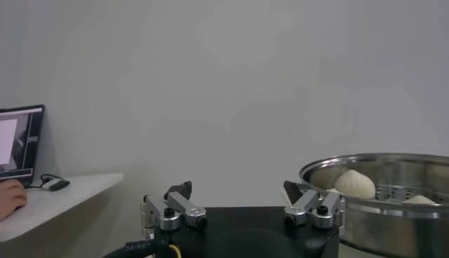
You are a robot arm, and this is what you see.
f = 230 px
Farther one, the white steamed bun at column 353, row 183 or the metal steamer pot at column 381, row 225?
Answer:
white steamed bun
